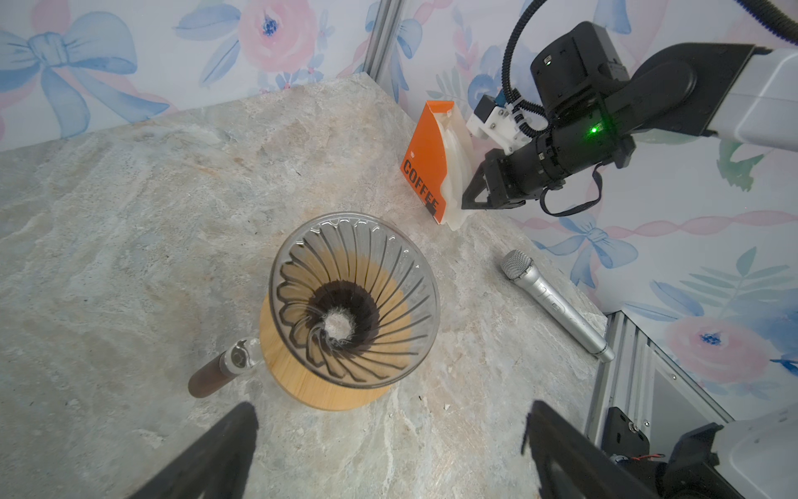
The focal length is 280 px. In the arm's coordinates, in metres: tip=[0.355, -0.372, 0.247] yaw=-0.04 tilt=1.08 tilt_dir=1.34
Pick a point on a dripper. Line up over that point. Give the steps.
Dripper: at (353, 297)
Where the gripper would land: (308, 440)
Gap right in the picture ≈ 0.009 m
Gap up in the picture ≈ 0.092 m
Picture right, in the arm's axes = (cos(yaw), sin(yaw)) = (cos(-0.04), sin(-0.04)) = (0.999, -0.040)
Picture up, in the arm's axes = (-sin(yaw), cos(yaw)) = (0.040, 0.999)
Move = gap right × picture right + gap up × picture up = 0.009 × (0.999, -0.040) + 0.092 × (0.040, 0.999) = (0.013, 0.092) m
New position = tip + move = (0.355, -0.372) + (0.013, 0.092) = (0.368, -0.280) m
Distance to move = √(0.013² + 0.092²) = 0.093 m
Lined up already (within 0.02 m)? 0.093 ≥ 0.02, so no
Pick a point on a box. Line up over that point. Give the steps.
Box: at (425, 151)
Where the gripper would land: (308, 440)
Gap right in the picture ≈ 0.116 m
Gap up in the picture ≈ 0.366 m
Picture right, in the arm's axes = (cos(yaw), sin(yaw)) = (cos(-0.04), sin(-0.04)) = (0.999, -0.040)
Picture up, in the arm's axes = (-sin(yaw), cos(yaw)) = (0.040, 0.999)
Move = gap right × picture right + gap up × picture up = 0.116 × (0.999, -0.040) + 0.366 × (0.040, 0.999) = (0.131, 0.361) m
New position = tip + move = (0.355, -0.372) + (0.131, 0.361) = (0.486, -0.011) m
Distance to move = √(0.131² + 0.361²) = 0.384 m
Lined up already (within 0.02 m)? 0.384 ≥ 0.02, so no
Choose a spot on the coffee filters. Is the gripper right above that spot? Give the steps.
Coffee filters: at (455, 155)
Where the gripper would land: (308, 440)
Gap right in the picture ≈ 0.154 m
Gap up in the picture ≈ 0.343 m
Picture right, in the arm's axes = (cos(yaw), sin(yaw)) = (cos(-0.04), sin(-0.04)) = (0.999, -0.040)
Picture up, in the arm's axes = (-sin(yaw), cos(yaw)) = (0.040, 0.999)
Move = gap right × picture right + gap up × picture up = 0.154 × (0.999, -0.040) + 0.343 × (0.040, 0.999) = (0.168, 0.336) m
New position = tip + move = (0.355, -0.372) + (0.168, 0.336) = (0.523, -0.036) m
Distance to move = √(0.168² + 0.336²) = 0.376 m
Lined up (within 0.02 m)? 0.376 ≥ 0.02, so no
